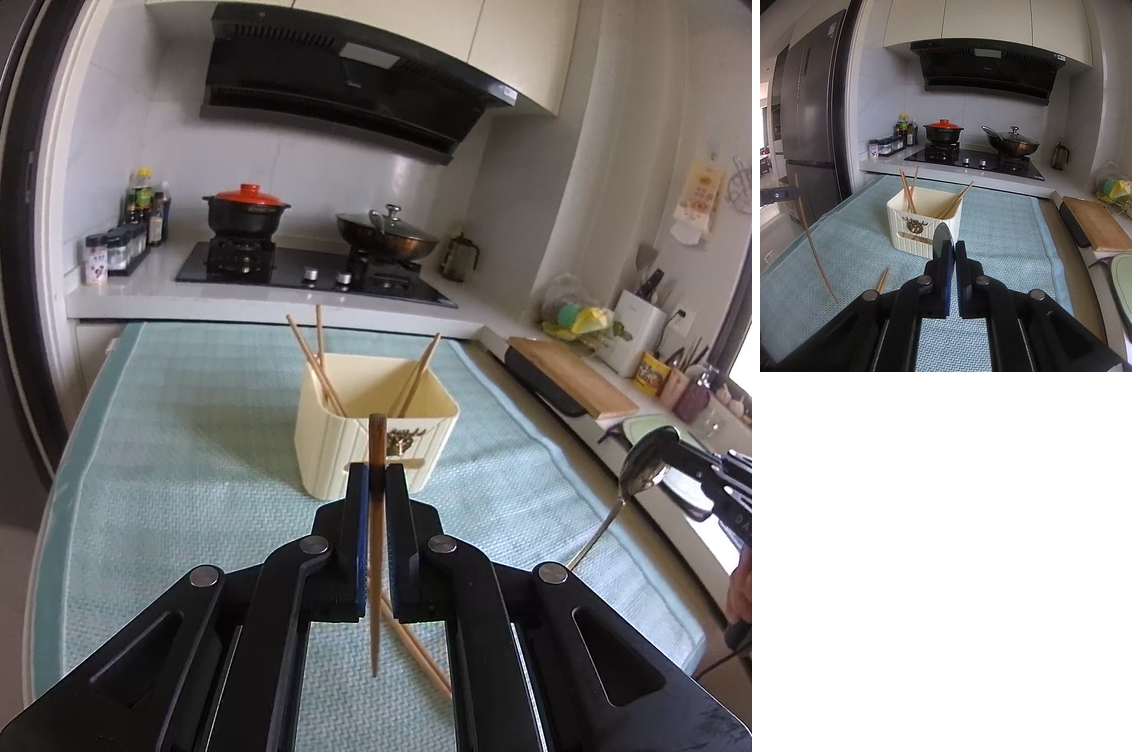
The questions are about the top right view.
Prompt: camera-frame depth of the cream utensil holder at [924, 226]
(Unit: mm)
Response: 362 mm

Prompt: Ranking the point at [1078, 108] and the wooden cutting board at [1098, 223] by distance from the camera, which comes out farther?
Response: the point at [1078, 108]

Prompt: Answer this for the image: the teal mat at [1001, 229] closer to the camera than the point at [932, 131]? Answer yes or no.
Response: yes

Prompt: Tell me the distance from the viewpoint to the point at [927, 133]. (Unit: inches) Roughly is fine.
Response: 41 in

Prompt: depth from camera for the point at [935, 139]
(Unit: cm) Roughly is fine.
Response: 103 cm

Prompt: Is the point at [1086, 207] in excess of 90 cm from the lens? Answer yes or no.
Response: no

